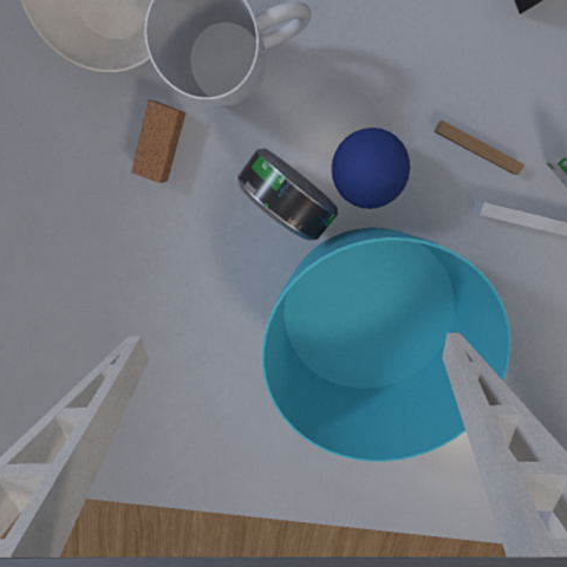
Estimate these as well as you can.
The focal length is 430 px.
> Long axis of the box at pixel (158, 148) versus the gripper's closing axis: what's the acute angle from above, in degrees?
68°
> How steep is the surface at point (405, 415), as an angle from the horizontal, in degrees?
83°
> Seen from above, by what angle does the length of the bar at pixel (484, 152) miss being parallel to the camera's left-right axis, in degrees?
24°
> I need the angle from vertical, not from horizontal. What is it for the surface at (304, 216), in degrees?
65°
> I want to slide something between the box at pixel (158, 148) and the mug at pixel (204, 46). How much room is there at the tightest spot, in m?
0.021 m
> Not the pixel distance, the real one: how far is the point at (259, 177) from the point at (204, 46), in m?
0.134 m
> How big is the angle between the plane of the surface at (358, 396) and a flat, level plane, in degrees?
82°
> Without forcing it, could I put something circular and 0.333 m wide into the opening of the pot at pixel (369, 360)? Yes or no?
no
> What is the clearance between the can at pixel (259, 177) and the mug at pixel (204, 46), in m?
0.038 m
